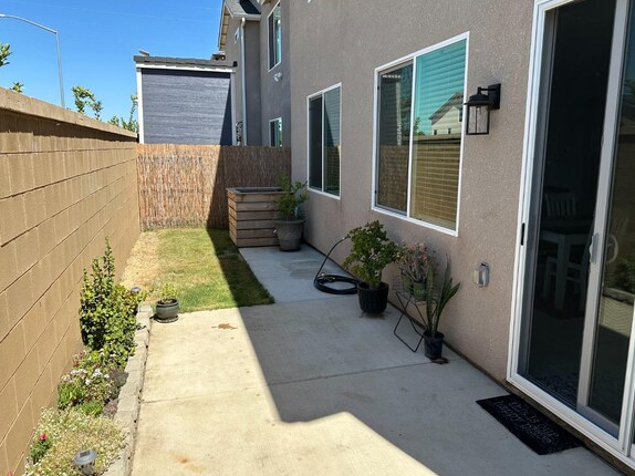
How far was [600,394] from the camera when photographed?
9.10ft

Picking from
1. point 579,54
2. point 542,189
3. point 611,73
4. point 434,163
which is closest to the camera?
point 611,73

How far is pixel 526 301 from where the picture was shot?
10.4 feet

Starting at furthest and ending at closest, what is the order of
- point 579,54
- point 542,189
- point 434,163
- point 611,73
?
point 434,163 → point 579,54 → point 542,189 → point 611,73

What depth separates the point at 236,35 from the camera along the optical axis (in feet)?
52.3

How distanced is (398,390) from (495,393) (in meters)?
0.65

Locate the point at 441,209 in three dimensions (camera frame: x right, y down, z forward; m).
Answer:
(1.08, -0.24, 4.18)

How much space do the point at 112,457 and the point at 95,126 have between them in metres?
3.30

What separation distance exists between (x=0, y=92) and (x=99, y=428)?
169cm

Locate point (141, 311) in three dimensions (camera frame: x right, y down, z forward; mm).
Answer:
(-1711, 713, 4753)

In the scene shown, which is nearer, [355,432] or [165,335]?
[355,432]

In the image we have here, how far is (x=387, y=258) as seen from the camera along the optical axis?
4626 millimetres

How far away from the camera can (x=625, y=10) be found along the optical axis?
240cm

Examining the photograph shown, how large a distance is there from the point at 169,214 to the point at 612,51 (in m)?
9.17

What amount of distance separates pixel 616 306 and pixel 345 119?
4.41m

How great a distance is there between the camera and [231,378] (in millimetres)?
3610

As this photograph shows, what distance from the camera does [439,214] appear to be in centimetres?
423

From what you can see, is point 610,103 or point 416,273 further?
point 416,273

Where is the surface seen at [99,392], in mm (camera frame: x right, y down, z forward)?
(-1333, 942, 2996)

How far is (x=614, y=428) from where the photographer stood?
2546 mm

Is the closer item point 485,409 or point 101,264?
point 485,409

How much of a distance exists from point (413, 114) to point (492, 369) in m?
2.42

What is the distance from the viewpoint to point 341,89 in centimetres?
647
